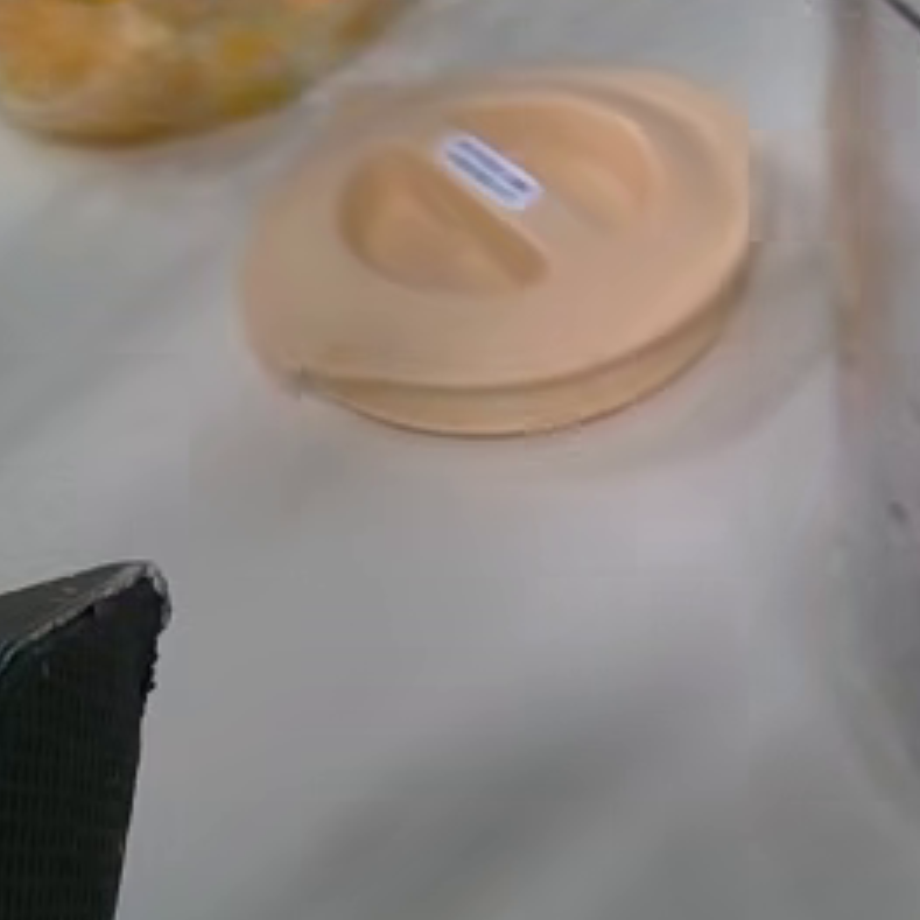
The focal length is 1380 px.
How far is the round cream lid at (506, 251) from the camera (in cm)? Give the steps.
Physical size ≈ 12.3 cm
Opposite edges: (253, 251), (746, 251)
Size in pixels = 746 - 253 = 493 px
Depth = focal length * physical size / size in pixels = 1380 * 12.3 / 493 = 34.4 cm
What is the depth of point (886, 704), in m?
0.26
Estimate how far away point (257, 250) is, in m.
0.35
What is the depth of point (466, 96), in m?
0.38
